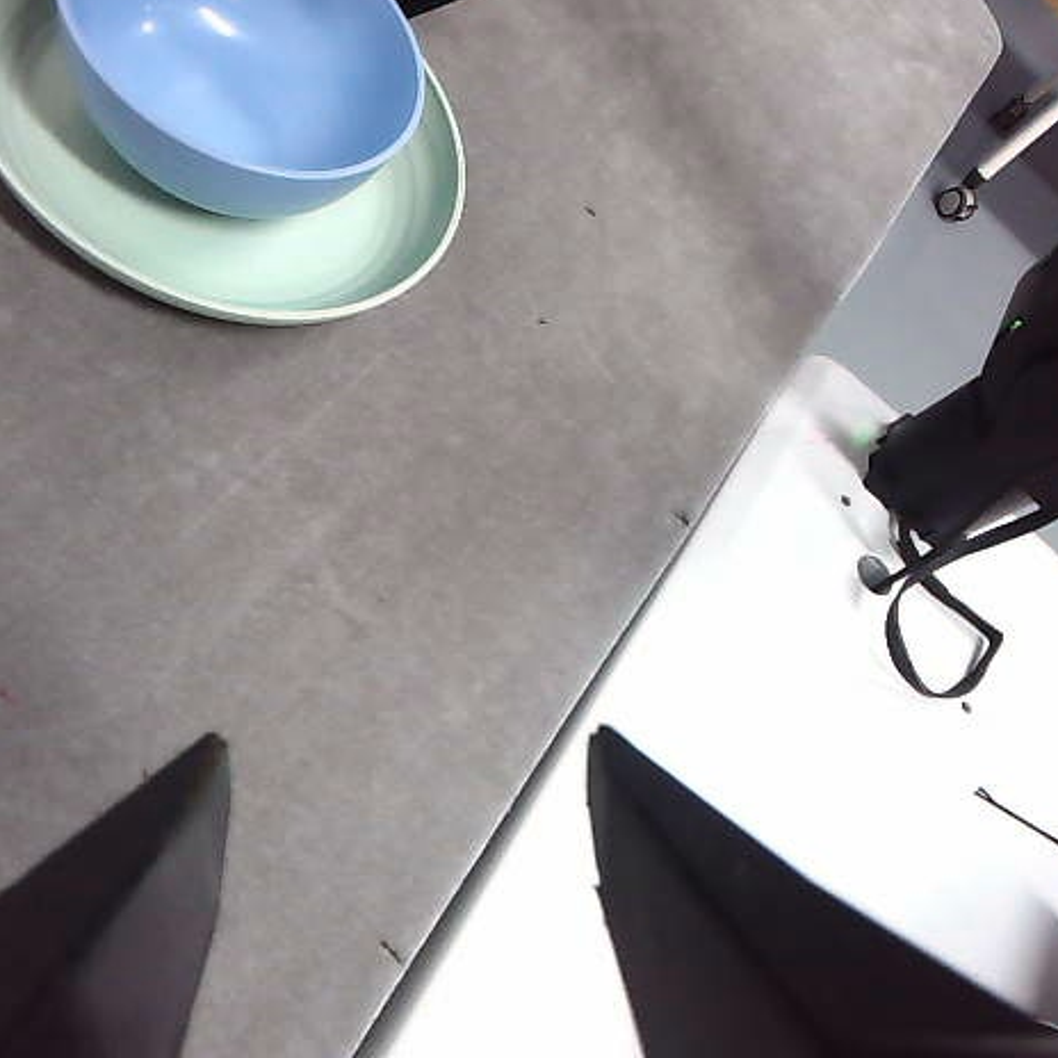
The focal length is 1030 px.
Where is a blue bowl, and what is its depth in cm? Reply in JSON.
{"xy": [254, 87], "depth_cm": 43.6}
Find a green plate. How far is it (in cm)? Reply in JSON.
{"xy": [331, 261], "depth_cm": 42.1}
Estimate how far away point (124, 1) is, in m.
0.407
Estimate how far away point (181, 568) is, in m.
0.343
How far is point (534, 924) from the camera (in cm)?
34.5
